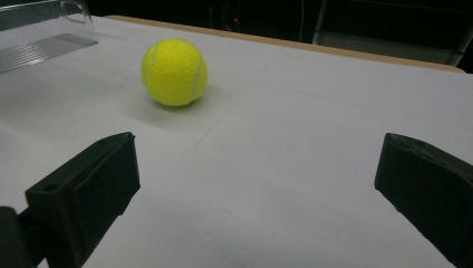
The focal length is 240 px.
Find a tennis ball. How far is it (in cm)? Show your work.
Pixel: (173, 64)
Edges: (174, 39), (174, 105)
Apparent size = 105 - 39 = 66 px
Physical size ≈ 6.1 cm
Distance = focal length * physical size / apparent size = 240 * 6.1 / 66 = 22.2 cm
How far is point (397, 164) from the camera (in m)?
0.081
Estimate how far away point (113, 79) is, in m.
0.305
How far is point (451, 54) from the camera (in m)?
1.235
